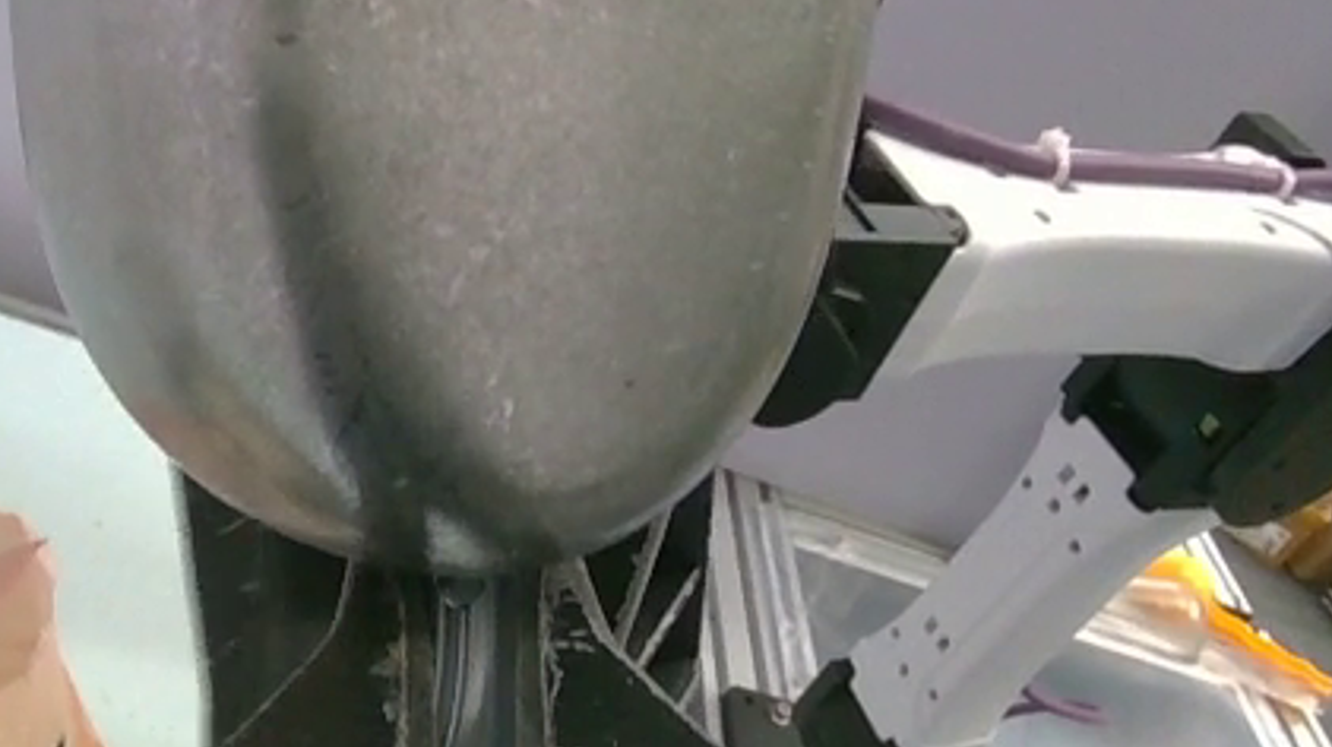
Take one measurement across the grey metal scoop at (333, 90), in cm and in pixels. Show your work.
Physical span ~ 7.1 cm
Edge pixels: (20, 90), (858, 90)
Apparent span = 858 - 20 = 838 px
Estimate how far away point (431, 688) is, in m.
0.093
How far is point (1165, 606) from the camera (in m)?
1.004
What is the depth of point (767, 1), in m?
0.097
